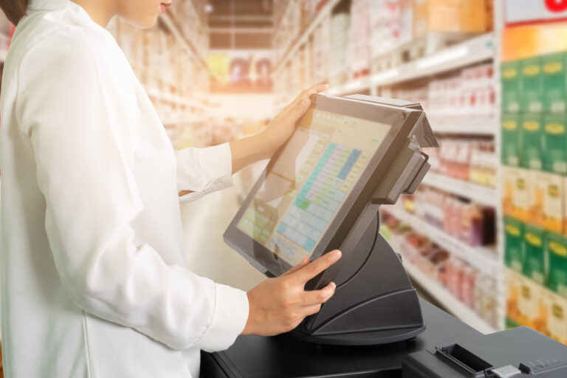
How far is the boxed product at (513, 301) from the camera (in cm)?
229.5
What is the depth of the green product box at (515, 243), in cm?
226.6
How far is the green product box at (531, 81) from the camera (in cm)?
206.6
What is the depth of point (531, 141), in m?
2.098
